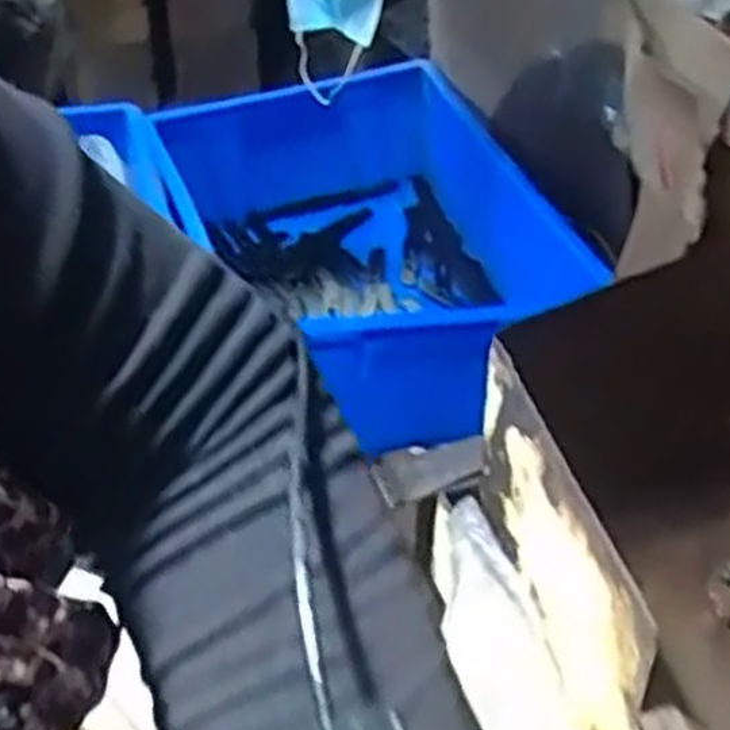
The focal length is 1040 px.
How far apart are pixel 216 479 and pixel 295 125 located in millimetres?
939

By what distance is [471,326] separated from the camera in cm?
74.6

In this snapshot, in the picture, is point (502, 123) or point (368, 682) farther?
point (502, 123)

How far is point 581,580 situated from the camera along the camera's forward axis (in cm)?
58.3

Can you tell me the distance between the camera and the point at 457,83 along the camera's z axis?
38.40 inches

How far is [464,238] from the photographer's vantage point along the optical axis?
1009mm

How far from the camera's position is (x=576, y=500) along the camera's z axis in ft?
1.71

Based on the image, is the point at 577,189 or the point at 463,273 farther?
the point at 463,273

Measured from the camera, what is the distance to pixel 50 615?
23.5 cm

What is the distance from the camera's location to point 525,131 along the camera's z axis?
0.92 m

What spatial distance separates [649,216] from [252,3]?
1544 mm

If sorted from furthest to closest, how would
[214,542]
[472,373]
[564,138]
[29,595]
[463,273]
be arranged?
[463,273] → [564,138] → [472,373] → [214,542] → [29,595]

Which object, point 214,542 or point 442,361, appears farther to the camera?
point 442,361

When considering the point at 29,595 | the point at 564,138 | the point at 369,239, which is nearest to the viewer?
the point at 29,595

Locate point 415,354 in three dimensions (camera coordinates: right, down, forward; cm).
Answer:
(3.8, -0.8, 78.0)

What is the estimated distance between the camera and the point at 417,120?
3.351 ft

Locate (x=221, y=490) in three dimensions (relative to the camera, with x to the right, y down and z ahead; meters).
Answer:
(-0.036, 0.031, 0.261)

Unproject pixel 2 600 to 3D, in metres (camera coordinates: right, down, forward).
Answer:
(-0.078, 0.051, 0.223)

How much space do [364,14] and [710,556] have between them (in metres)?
0.47

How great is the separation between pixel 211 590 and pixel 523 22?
719 mm

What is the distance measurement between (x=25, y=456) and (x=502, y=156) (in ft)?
2.38

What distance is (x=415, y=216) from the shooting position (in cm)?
105.9

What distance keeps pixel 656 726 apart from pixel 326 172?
0.78m
